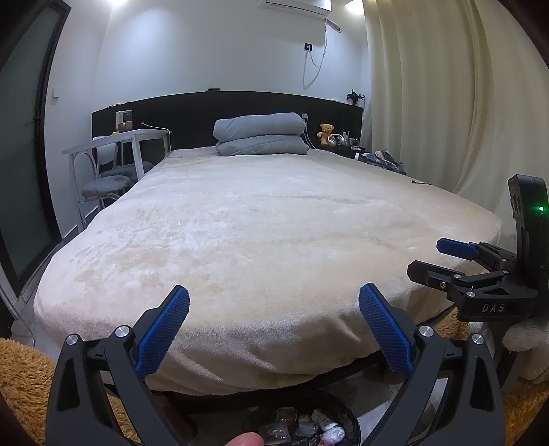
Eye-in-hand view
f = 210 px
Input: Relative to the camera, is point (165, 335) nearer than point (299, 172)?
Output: yes
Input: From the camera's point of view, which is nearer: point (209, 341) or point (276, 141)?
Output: point (209, 341)
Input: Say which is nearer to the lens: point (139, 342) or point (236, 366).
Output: point (139, 342)
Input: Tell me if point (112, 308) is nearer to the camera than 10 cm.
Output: no
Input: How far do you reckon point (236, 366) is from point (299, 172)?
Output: 72.9 cm
